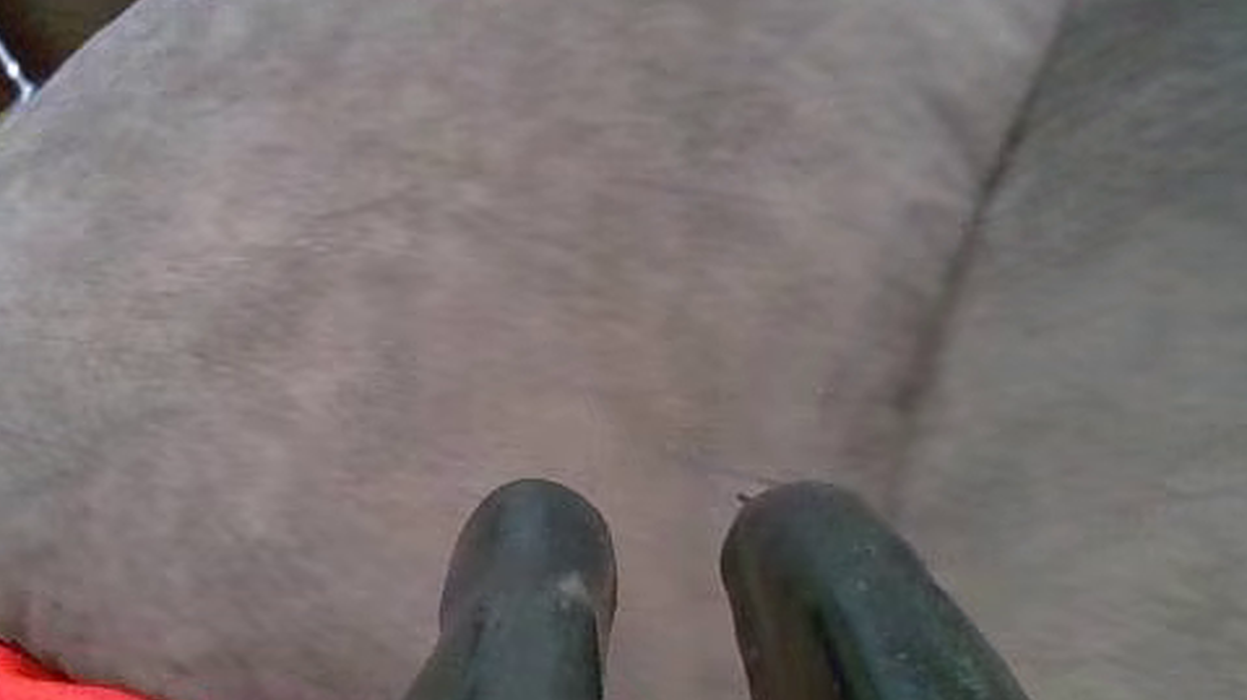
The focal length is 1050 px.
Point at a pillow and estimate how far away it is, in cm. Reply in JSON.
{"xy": [548, 160], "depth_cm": 23.3}
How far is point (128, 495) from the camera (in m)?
0.209
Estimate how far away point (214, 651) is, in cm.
20.5
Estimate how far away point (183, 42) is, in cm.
27.3
